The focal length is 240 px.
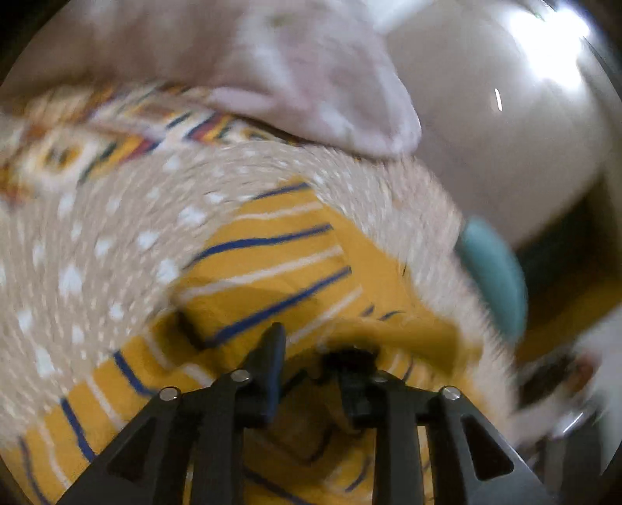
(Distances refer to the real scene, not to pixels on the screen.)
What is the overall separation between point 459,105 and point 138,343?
2.170 m

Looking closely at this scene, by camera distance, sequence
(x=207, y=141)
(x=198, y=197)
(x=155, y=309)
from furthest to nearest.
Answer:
(x=207, y=141), (x=198, y=197), (x=155, y=309)

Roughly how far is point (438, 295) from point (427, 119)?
182.5 centimetres

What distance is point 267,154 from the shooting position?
248mm

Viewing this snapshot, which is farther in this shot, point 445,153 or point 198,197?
point 445,153

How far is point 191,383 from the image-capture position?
91 millimetres

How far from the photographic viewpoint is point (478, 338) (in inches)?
15.51

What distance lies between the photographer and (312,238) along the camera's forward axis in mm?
176

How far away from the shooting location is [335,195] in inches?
11.63

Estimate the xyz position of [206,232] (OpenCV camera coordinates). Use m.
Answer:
(-0.070, -0.025, 0.155)

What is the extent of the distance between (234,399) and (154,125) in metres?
0.250

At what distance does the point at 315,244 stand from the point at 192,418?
0.141m

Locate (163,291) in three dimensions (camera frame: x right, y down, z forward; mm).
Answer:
(-82, 13, 119)

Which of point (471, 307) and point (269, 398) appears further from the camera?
point (471, 307)

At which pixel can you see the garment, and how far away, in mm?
(280, 256), 149 mm

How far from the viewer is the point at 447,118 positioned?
1.372m

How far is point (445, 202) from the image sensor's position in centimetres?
87.3

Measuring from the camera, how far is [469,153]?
4.630 ft
